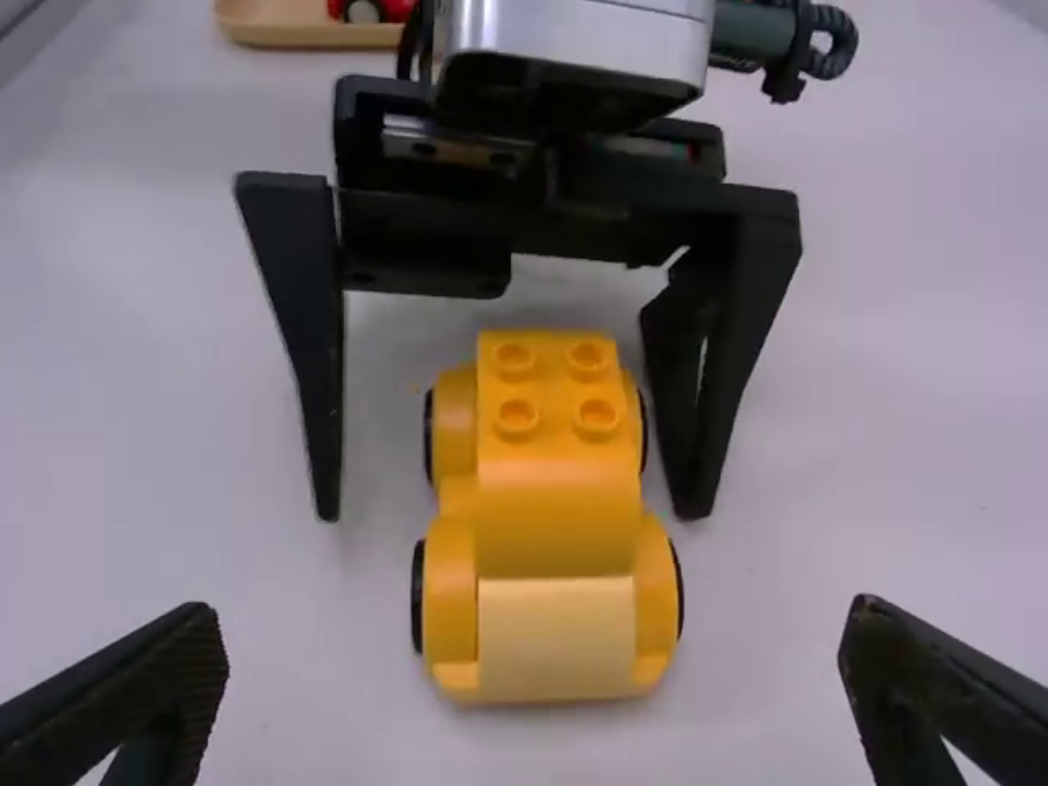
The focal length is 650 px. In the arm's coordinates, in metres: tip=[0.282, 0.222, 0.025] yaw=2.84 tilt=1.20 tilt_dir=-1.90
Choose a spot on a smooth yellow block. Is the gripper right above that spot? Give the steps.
Smooth yellow block: at (554, 637)
Spot straight below the gripper: (512, 753)
Offset right in the picture ≈ 0.007 m
Offset up in the picture ≈ 0.013 m
Picture right, in the arm's axes = (cos(yaw), sin(yaw)) = (cos(2.84), sin(2.84)) = (-0.955, 0.297)
Picture up, in the arm's axes = (-sin(yaw), cos(yaw)) = (-0.297, -0.955)
Move = offset right · picture right + offset up · picture up = 0.007 · (-0.955, 0.297) + 0.013 · (-0.297, -0.955) = (-0.011, -0.010) m
New position = tip + move = (0.282, 0.222) + (-0.011, -0.010) = (0.271, 0.212) m
Length of the move = √((-0.011)² + (-0.010)²) = 0.015 m
Lined up (within 0.02 m)? 0.015 < 0.02, so yes
